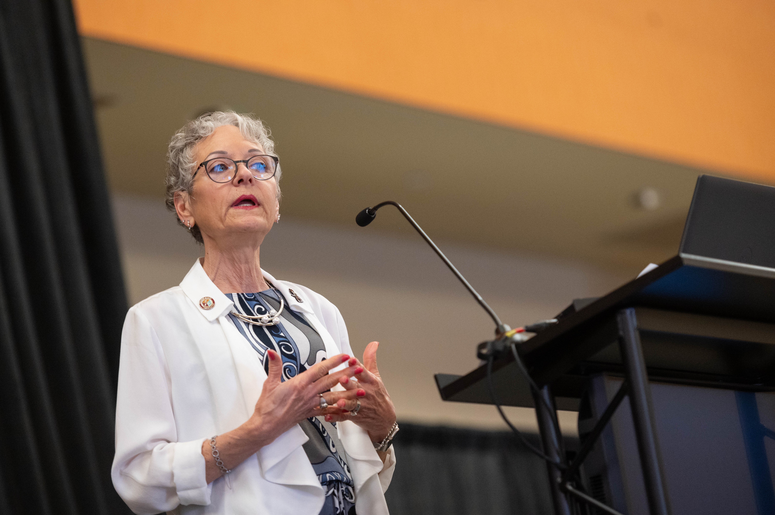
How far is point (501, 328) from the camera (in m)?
6.141
